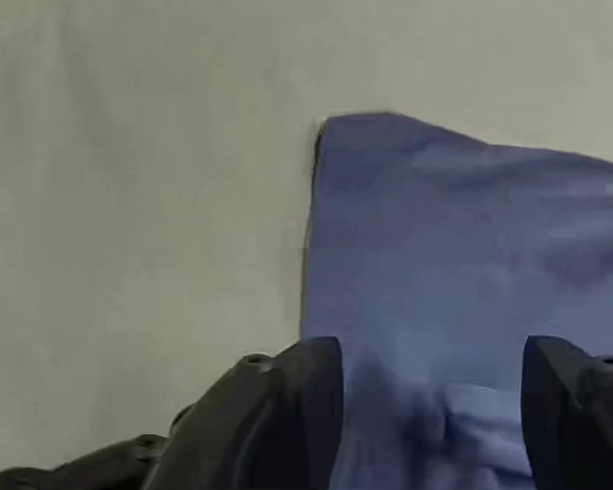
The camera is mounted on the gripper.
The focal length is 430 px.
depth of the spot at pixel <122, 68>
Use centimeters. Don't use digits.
Twenty-seven centimetres

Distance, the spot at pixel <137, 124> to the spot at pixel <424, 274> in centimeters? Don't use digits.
Eighteen centimetres

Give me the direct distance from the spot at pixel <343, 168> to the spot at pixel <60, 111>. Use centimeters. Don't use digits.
Eighteen centimetres

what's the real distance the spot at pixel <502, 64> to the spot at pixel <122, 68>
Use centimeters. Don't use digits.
Twenty-nine centimetres

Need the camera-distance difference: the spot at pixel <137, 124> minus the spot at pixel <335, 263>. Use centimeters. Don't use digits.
Four centimetres

